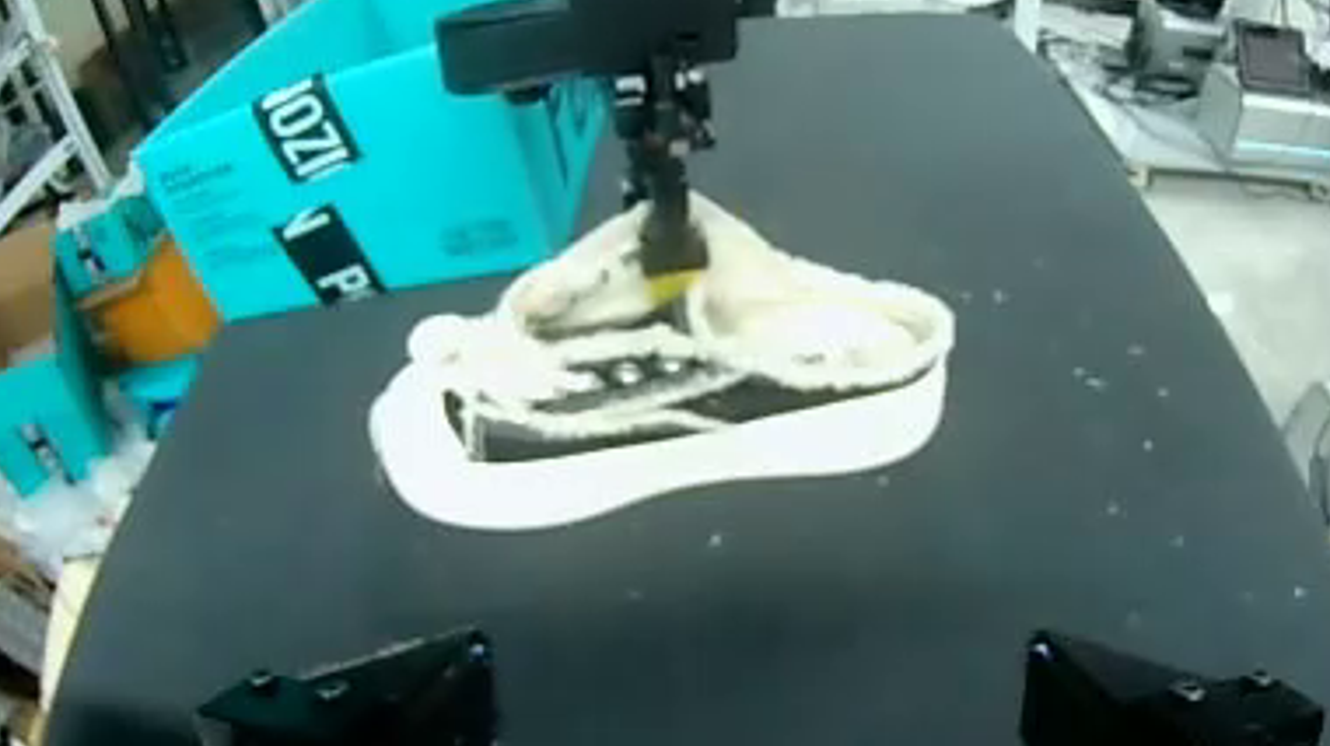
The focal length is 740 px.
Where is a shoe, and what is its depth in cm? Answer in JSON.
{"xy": [607, 394], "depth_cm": 27.8}
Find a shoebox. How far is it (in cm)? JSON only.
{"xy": [327, 173], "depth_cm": 38.1}
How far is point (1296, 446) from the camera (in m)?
0.908
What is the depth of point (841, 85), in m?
0.592
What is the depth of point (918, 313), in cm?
32.4
